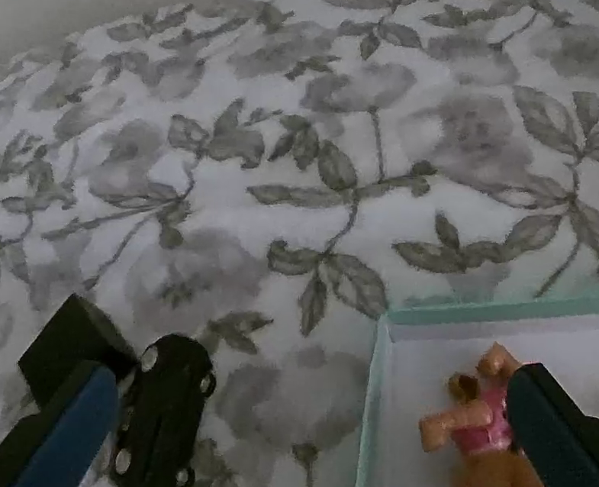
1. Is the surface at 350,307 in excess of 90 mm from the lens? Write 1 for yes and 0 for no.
1
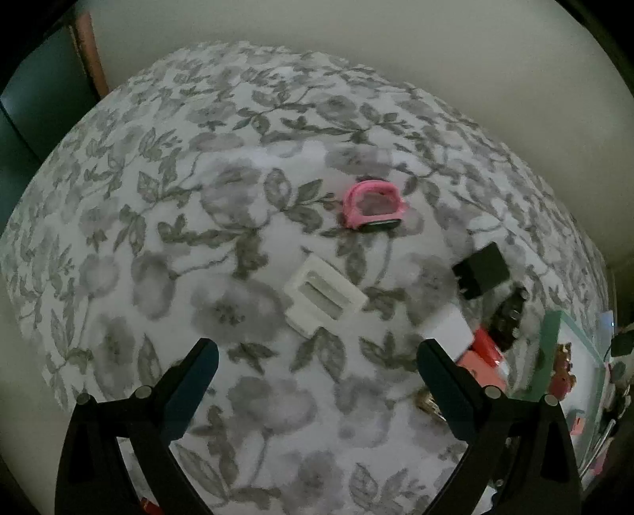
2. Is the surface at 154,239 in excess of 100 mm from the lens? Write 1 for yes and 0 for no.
1
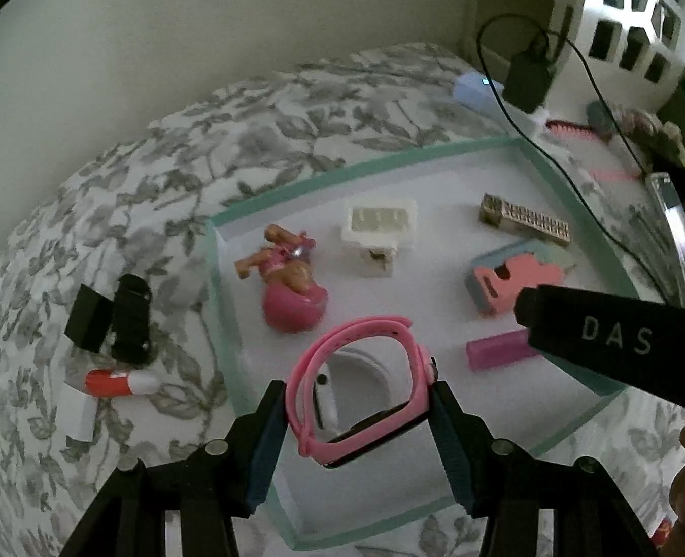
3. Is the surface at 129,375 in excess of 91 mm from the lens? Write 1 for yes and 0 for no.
1
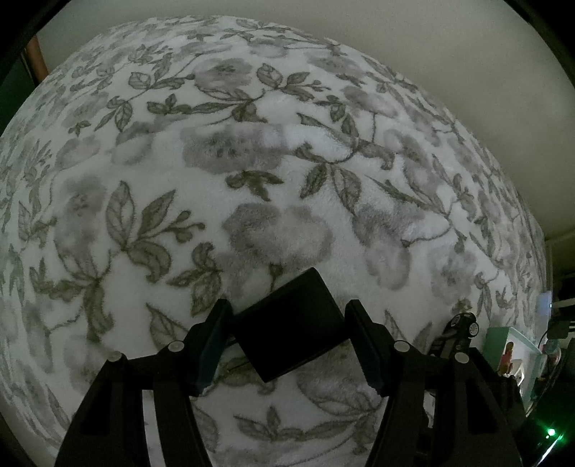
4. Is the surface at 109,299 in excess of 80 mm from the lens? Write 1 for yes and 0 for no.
1
